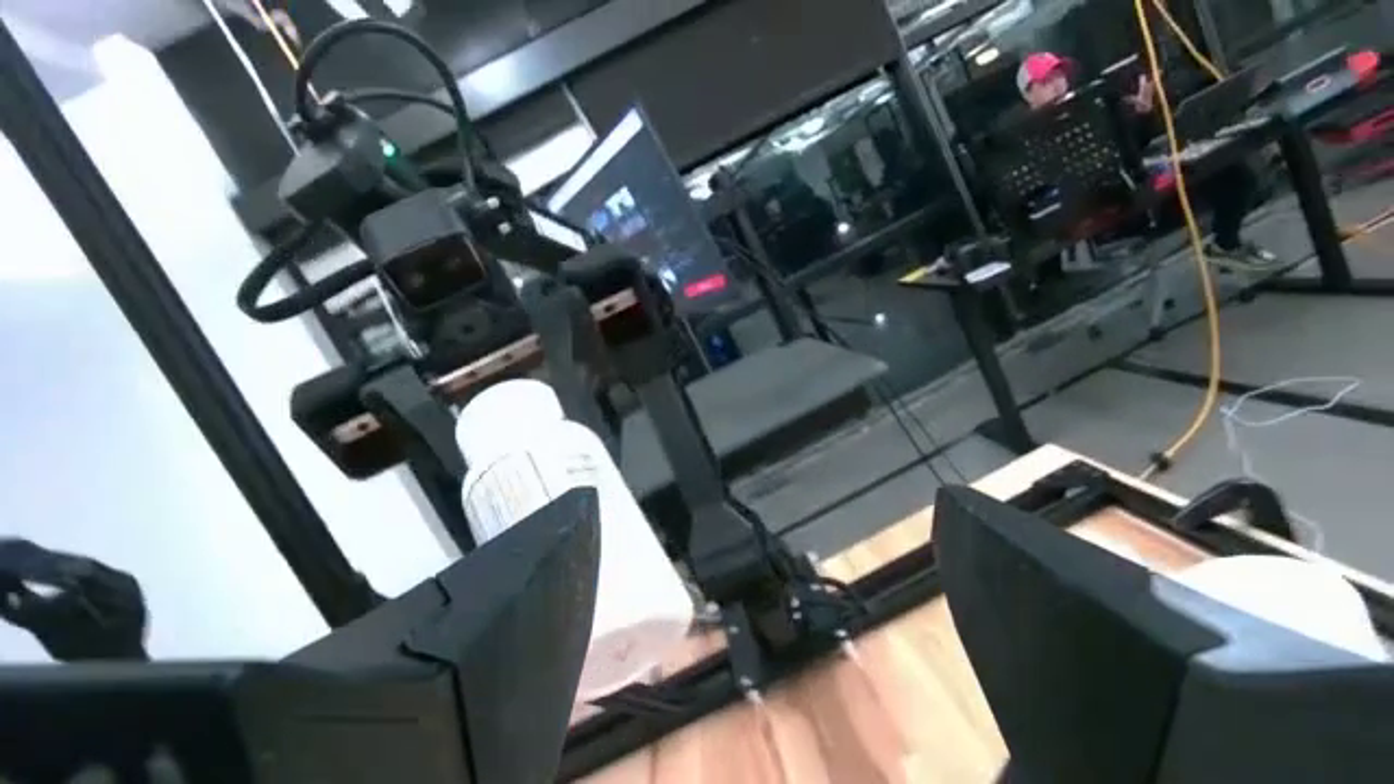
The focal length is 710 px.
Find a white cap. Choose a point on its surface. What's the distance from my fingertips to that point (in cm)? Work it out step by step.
Where the fingertips would meet: at (779, 511), depth ≈ 10.9 cm
White cap: at (515, 406), depth ≈ 30.4 cm
Forward = object depth - fingertip depth = 30.4 - 10.9 = 19.5 cm
Right of the fingertips ≈ -9.5 cm
Down from the fingertips ≈ -1.2 cm
Distance = sqrt(forward^2 + right^2 + down^2) = sqrt(19.5^2 + (-9.5)^2 + (-1.2)^2) = 21.7 cm
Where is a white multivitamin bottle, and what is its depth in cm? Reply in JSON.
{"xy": [534, 454], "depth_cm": 27.8}
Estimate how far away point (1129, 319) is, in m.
3.488
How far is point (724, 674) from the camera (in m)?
0.757
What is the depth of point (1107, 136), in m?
2.246
